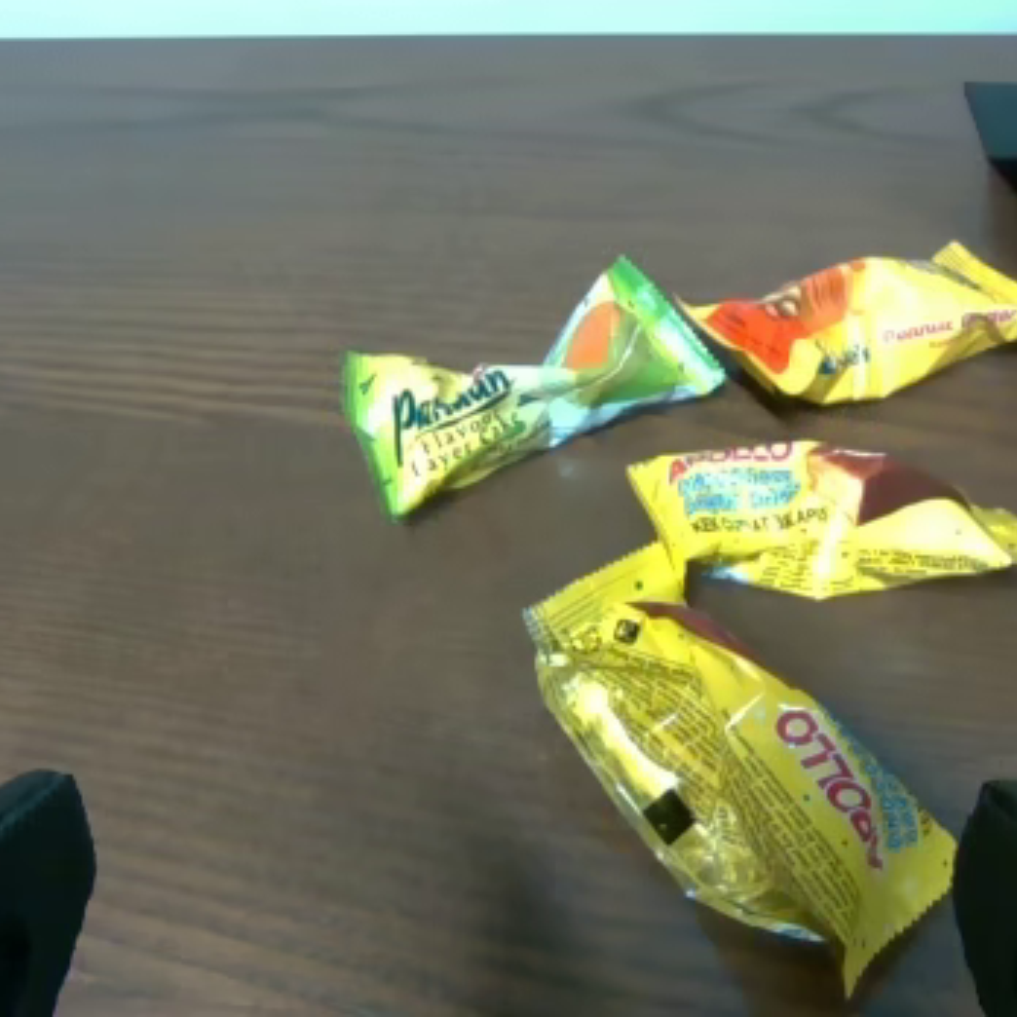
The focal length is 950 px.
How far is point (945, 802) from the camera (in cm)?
22.9
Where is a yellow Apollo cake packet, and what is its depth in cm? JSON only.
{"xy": [790, 831], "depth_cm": 19.8}
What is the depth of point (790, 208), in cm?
41.5
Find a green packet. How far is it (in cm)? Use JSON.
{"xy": [445, 422], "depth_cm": 28.9}
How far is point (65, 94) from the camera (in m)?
0.547
